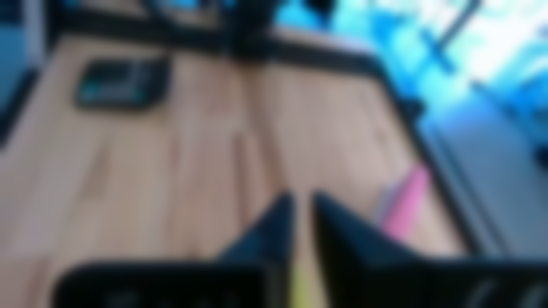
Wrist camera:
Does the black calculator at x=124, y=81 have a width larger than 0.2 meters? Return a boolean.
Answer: false
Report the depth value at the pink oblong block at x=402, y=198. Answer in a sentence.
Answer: The pink oblong block at x=402, y=198 lies at roughly 0.436 meters from the camera.
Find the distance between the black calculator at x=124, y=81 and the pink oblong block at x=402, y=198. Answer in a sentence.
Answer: A straight line from the black calculator at x=124, y=81 to the pink oblong block at x=402, y=198 would be 0.501 meters long.
